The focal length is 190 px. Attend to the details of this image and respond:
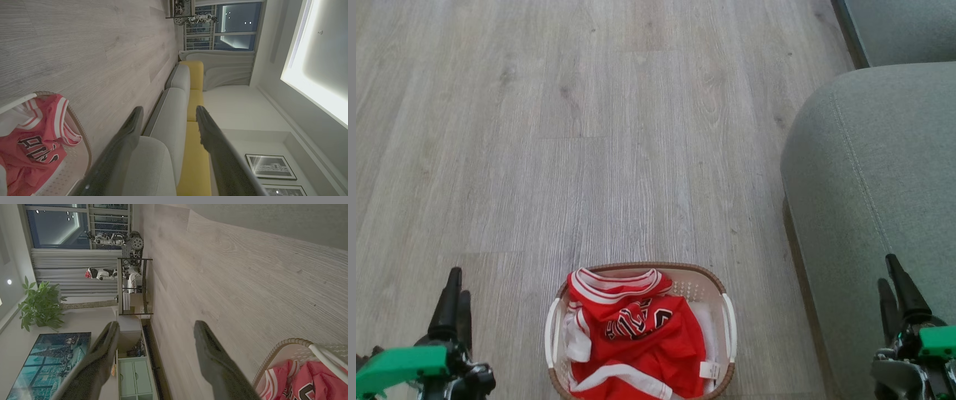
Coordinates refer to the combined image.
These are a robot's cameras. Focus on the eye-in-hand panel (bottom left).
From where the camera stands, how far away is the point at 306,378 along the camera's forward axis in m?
0.40

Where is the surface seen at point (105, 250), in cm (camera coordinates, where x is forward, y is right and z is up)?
(348.5, -131.8, 97.9)

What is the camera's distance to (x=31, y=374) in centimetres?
197.1

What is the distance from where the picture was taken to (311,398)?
385mm

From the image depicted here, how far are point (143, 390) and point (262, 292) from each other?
4.865 feet

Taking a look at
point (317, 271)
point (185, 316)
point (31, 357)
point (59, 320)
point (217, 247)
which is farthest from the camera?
point (59, 320)

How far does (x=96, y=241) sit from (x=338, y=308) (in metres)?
3.24

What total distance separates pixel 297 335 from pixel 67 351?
8.140 ft

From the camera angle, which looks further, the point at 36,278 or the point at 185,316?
the point at 36,278

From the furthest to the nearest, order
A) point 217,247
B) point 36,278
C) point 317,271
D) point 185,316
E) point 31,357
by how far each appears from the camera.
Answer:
1. point 36,278
2. point 31,357
3. point 185,316
4. point 217,247
5. point 317,271

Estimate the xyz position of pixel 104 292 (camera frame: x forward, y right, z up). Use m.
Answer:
(3.651, -1.380, 0.183)

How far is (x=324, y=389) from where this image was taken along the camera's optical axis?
0.38 m

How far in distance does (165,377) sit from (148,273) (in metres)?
1.49

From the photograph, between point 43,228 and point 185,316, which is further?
point 43,228

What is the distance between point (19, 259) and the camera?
3.16 m

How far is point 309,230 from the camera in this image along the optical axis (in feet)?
0.74

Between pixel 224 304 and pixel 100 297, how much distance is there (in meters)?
3.06

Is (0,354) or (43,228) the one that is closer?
(0,354)

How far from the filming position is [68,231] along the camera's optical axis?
3402mm

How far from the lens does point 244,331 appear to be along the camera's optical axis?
2.499 ft

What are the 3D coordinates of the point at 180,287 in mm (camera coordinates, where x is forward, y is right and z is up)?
(1455, 49, 109)

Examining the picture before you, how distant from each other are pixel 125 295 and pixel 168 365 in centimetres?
119.0

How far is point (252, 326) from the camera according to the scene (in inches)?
28.04
